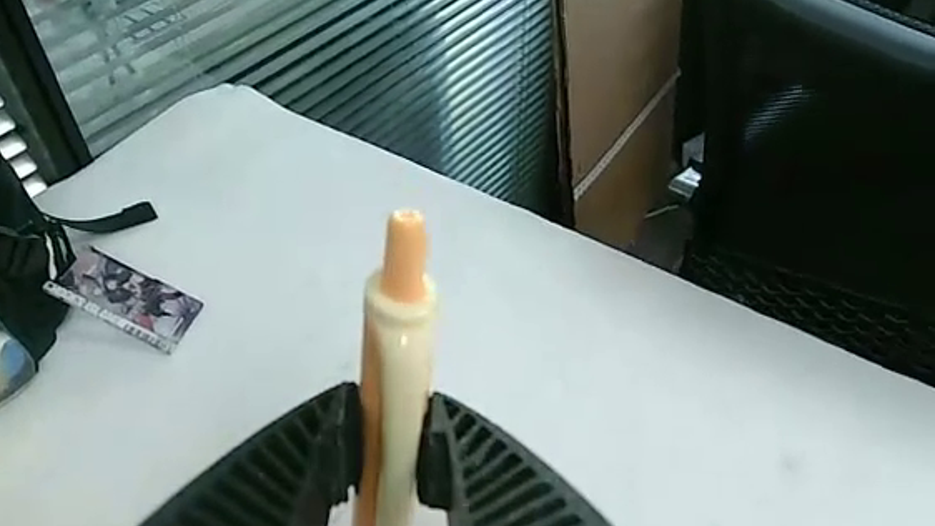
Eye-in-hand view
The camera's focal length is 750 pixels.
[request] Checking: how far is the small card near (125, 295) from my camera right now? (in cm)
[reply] 53.9 centimetres
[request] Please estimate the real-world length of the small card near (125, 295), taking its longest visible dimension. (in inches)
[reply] 3.6 inches
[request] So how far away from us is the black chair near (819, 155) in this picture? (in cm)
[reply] 56.1 centimetres
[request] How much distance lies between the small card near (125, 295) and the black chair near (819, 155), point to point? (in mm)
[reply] 519 millimetres
